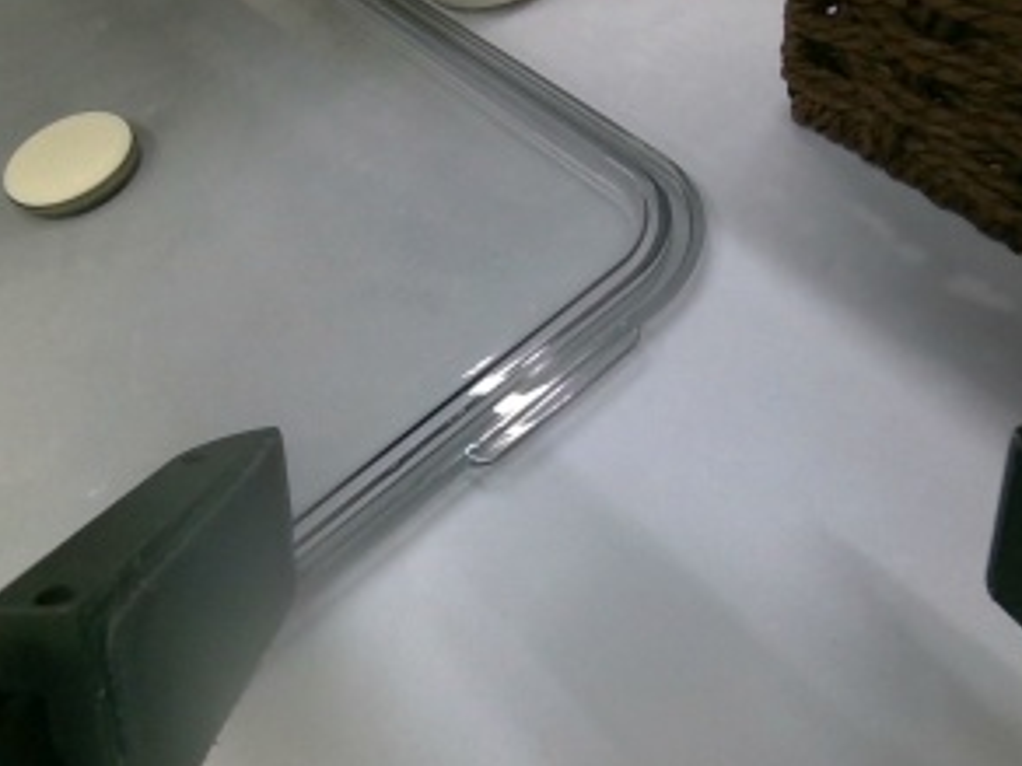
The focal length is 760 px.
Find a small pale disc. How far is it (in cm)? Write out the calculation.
Pixel: (71, 166)
Opposite edges: (11, 195), (133, 134)
Apparent size = √((133 - 11)² + (195 - 134)²) = 136 px
True size ≈ 3.5 cm
Distance = focal length · true size / apparent size = 760 · 3.5 / 136 = 19.6 cm
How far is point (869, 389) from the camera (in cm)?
13.8
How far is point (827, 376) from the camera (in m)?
0.141
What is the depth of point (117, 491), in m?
0.150
